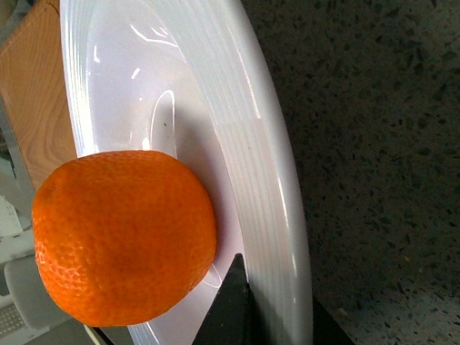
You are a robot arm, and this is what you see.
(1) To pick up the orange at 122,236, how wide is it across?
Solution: 68 mm
